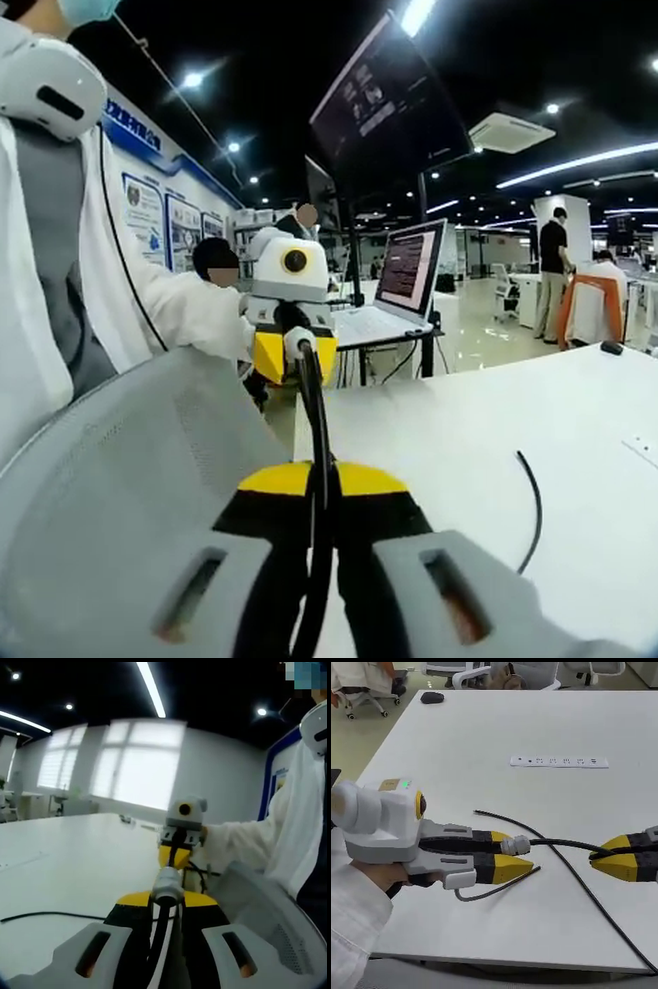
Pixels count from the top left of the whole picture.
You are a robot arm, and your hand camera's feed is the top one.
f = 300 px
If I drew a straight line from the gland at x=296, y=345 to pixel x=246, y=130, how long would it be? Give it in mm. around 3608 mm
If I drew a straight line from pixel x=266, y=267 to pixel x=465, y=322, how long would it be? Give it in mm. around 4505 mm
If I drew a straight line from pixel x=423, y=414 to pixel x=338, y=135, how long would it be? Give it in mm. around 787 mm
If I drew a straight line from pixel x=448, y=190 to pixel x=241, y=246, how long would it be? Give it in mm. around 3692 mm
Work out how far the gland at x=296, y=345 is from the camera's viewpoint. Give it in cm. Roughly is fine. around 20 cm
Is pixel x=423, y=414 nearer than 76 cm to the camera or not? yes
